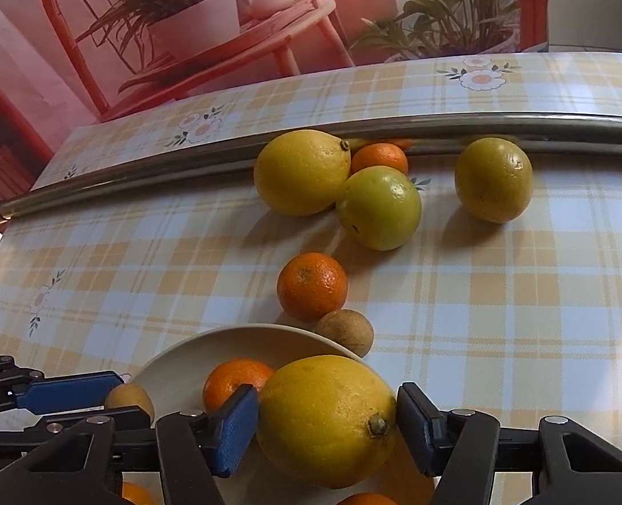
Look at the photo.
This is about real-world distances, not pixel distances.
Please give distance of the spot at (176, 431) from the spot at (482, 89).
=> approx. 331 mm
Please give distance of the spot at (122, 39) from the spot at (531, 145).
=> approx. 586 mm
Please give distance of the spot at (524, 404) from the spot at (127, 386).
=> approx. 194 mm
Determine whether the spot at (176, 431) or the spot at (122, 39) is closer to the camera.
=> the spot at (176, 431)
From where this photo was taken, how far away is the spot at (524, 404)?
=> approx. 169 mm
